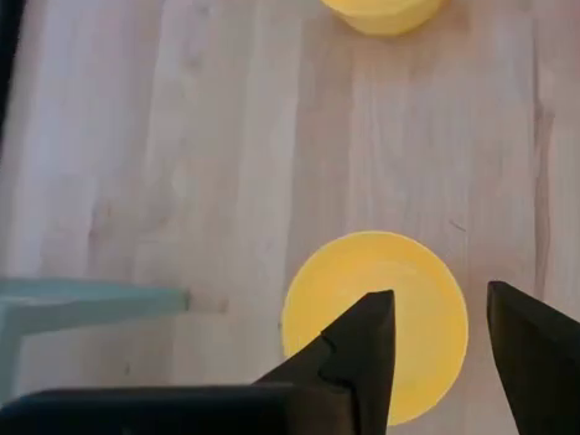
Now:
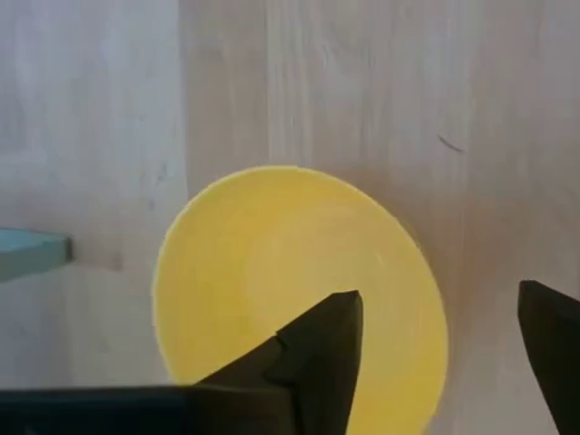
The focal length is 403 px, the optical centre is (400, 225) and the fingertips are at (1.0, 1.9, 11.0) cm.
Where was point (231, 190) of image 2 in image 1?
[339, 248]
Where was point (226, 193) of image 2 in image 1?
[335, 250]
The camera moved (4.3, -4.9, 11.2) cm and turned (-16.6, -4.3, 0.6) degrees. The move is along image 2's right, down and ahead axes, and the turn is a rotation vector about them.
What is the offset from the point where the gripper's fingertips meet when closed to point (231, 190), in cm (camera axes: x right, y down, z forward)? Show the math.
Same point in image 1: (339, 248)
Lens distortion: small
With the camera's turn undone = (339, 248) rotated by (16.6, 4.3, -0.6) degrees = (368, 130)
Shift in x = 368 - 231 = 137 px
Pixels from centre = 368 - 400 = -32 px
Depth = (focal length * move right - pixels from centre * move ahead) / shift = (403 * 4.3 - (-32) * 11.2) / 137 = (1732.9 - (-358.4)) / 137 = 2091.3 / 137 = 15.3 cm
Right of the camera = (x - centre x) * depth / focal length = (231 - 400) * 15.3 / 403 = -6.4 cm
Down from the camera = (y - centre y) * depth / focal length = (190 - 225) * 15.3 / 403 = -1.3 cm
From the fingertips = (right, down, depth) - fingertips = (-6.4, -1.3, 15.3) - (1.0, 1.9, 11.0) = (-7.4, -3.2, 4.3) cm
Between the fingers? no
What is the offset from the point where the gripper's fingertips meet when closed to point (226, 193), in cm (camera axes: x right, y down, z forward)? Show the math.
Same point in image 1: (335, 250)
Lens distortion: small
With the camera's turn undone = (335, 250) rotated by (16.6, 4.3, -0.6) degrees = (364, 132)
Shift in x = 364 - 226 = 138 px
Pixels from centre = 364 - 400 = -36 px
Depth = (focal length * move right - pixels from centre * move ahead) / shift = (403 * 4.3 - (-36) * 11.2) / 138 = (1732.9 - (-403.2)) / 138 = 2136.1 / 138 = 15.5 cm
Right of the camera = (x - centre x) * depth / focal length = (226 - 400) * 15.5 / 403 = -6.7 cm
Down from the camera = (y - centre y) * depth / focal length = (193 - 225) * 15.5 / 403 = -1.2 cm
From the fingertips = (right, down, depth) - fingertips = (-6.7, -1.2, 15.5) - (1.0, 1.9, 11.0) = (-7.7, -3.1, 4.5) cm
Between the fingers? no
